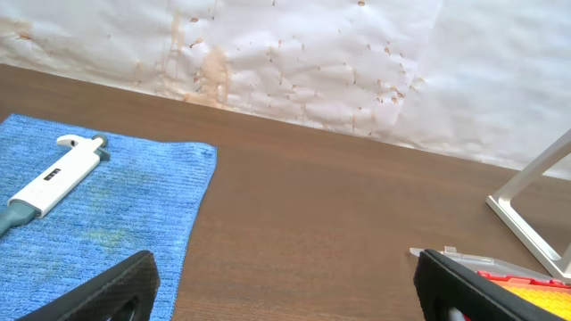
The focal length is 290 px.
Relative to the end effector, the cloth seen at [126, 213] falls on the left.
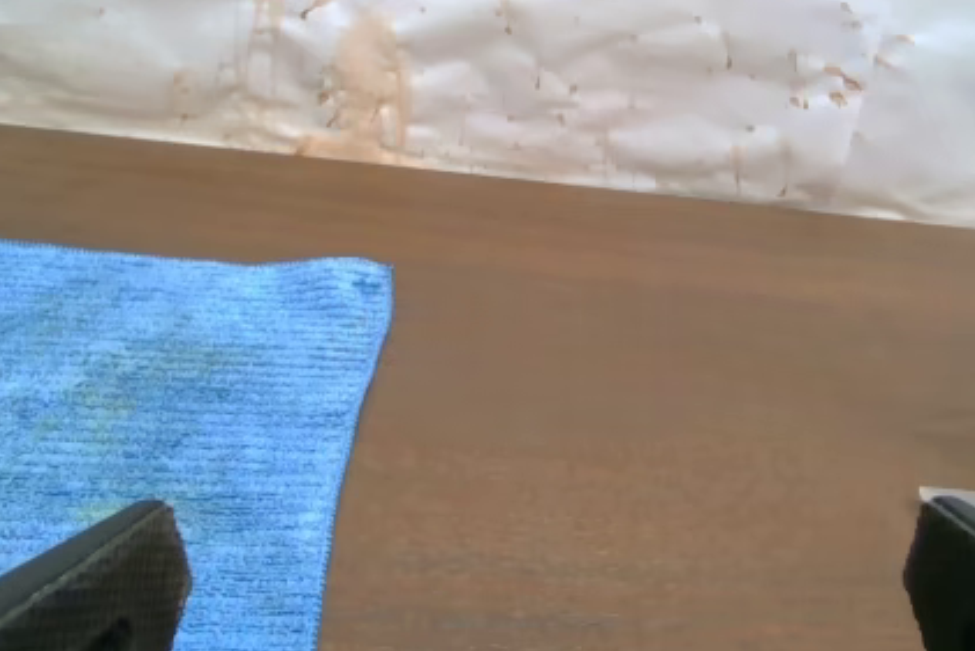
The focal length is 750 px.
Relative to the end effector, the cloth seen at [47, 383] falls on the left.
